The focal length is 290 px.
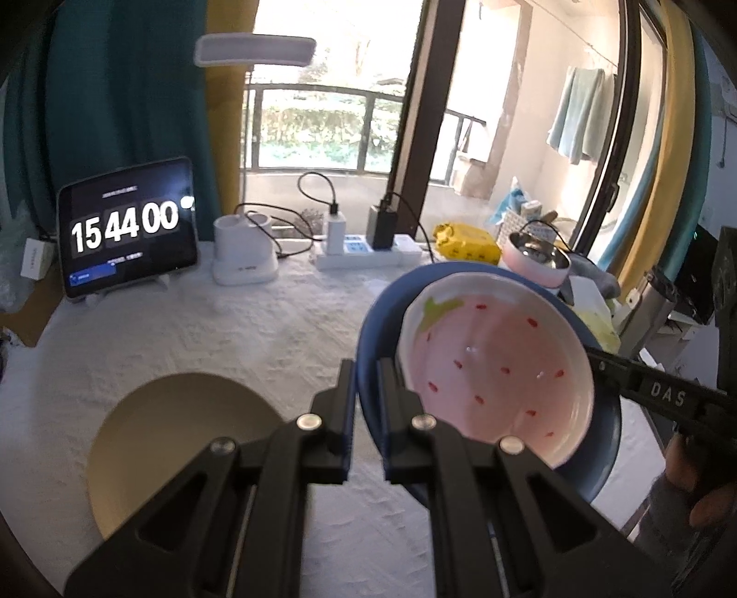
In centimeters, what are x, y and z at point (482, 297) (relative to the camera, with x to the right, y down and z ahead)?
(7.2, -0.1, 16.9)

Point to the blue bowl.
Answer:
(376, 323)

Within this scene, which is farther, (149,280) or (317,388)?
(149,280)

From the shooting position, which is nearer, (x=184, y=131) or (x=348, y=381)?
(x=348, y=381)

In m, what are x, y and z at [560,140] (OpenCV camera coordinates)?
(1.266, -1.039, 1.325)

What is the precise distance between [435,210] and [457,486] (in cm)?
215.9

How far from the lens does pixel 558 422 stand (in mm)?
122

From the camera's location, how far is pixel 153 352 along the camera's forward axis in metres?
0.25

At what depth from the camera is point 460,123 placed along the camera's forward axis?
6.183 feet

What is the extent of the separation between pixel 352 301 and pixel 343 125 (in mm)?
1760

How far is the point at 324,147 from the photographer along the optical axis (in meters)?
1.74

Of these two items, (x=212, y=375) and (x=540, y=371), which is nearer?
(x=540, y=371)

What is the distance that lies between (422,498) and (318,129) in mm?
2018

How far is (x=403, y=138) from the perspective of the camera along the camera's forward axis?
1.730 ft

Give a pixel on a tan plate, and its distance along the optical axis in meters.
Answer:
(183, 438), 0.184 meters

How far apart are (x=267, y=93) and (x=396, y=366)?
77.37 inches

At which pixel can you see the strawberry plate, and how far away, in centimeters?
(498, 369), 17.1 centimeters

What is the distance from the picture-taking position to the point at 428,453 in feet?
0.23

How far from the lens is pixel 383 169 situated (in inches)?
77.44

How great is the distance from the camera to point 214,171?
0.35 metres
